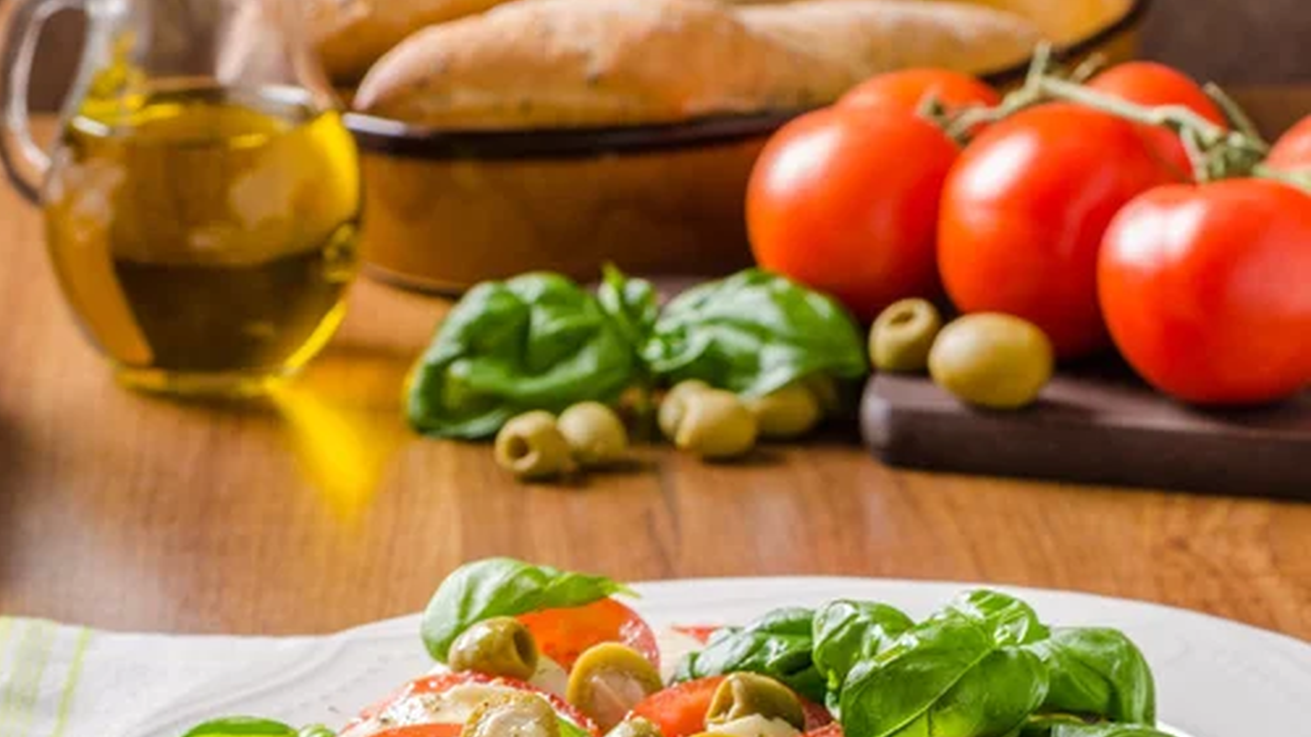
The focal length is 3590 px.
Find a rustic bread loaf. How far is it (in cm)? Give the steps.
Position in the image: (591, 66)
Opposite edges: (371, 72), (816, 56)
Size in the image = sqrt((816 - 371)^2 + (72 - 56)^2) = 445 px
True size ≈ 14.1 cm
Distance = focal length * true size / size in the image = 3590 * 14.1 / 445 = 113.8 cm
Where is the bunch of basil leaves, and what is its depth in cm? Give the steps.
Position in the image: (620, 347)
Opposite edges: (415, 368), (856, 326)
Size in the image = sqrt((856 - 415)^2 + (368 - 326)^2) = 443 px
True size ≈ 13.0 cm
Distance = focal length * true size / size in the image = 3590 * 13.0 / 443 = 105.3 cm
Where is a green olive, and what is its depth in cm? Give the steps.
Position in the image: (992, 360)
Opposite edges: (929, 355), (1052, 365)
Size in the image = sqrt((1052 - 929)^2 + (365 - 355)^2) = 123 px
True size ≈ 3.5 cm
Distance = focal length * true size / size in the image = 3590 * 3.5 / 123 = 102.2 cm
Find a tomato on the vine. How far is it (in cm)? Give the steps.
Position in the image: (1042, 219)
Opposite edges: (1005, 313), (1086, 108)
Size in the image = sqrt((1086 - 1005)^2 + (313 - 108)^2) = 220 px
True size ≈ 6.4 cm
Distance = focal length * true size / size in the image = 3590 * 6.4 / 220 = 104.4 cm
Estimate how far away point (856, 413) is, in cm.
106.9
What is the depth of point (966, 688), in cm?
72.6
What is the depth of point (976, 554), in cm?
97.1
